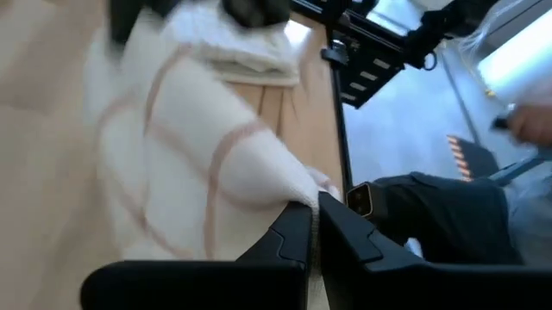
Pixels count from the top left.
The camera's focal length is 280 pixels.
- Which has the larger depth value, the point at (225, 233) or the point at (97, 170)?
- the point at (97, 170)
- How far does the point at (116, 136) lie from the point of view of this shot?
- 16.9 centimetres
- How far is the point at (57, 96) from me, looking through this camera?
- 29.4 centimetres
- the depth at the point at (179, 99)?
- 14.1 centimetres
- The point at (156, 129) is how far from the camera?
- 15.2 centimetres
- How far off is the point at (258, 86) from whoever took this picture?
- 43.1 centimetres
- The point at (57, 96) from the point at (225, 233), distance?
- 28.6 centimetres
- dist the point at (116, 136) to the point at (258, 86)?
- 28.7 centimetres
